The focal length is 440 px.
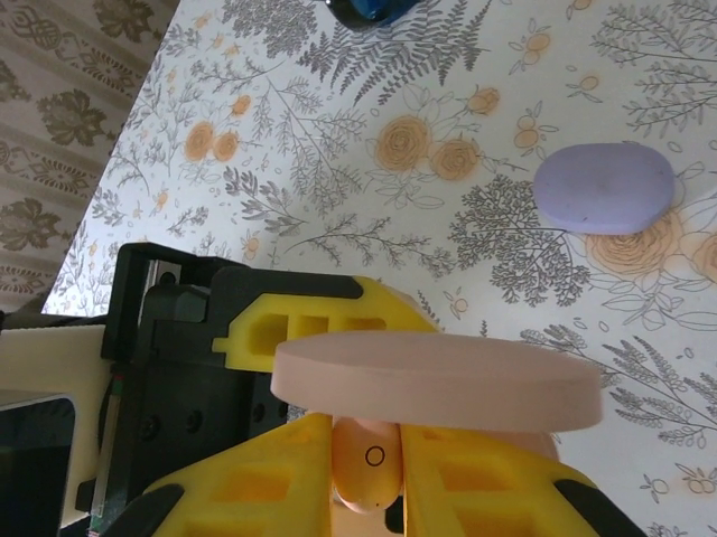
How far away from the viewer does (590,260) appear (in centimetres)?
22.0

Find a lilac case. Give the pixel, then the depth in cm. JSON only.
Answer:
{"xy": [605, 188], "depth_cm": 19.8}

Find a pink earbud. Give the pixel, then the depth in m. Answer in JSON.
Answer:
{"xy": [364, 470], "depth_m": 0.087}

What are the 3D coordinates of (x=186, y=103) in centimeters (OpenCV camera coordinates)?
(-17.5, -16.4, 43.3)

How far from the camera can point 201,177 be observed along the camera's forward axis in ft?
1.299

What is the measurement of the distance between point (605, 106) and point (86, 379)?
0.855 feet

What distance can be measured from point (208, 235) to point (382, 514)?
0.322 metres

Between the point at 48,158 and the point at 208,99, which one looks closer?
the point at 208,99

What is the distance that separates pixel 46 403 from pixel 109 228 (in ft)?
1.334

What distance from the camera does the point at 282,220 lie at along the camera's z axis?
0.333 metres

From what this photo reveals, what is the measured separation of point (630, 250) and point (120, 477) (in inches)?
8.90

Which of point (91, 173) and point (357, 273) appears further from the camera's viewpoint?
point (91, 173)

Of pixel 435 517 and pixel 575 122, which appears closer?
pixel 435 517

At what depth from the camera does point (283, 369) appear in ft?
0.249

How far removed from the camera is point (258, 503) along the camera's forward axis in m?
0.059

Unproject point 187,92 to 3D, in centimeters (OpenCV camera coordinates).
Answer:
(-17.5, -17.7, 43.6)

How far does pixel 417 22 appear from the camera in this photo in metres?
0.306

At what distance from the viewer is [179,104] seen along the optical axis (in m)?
0.439

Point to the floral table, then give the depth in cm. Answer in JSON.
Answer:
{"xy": [336, 134], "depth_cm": 32.3}

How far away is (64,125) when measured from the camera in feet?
1.685
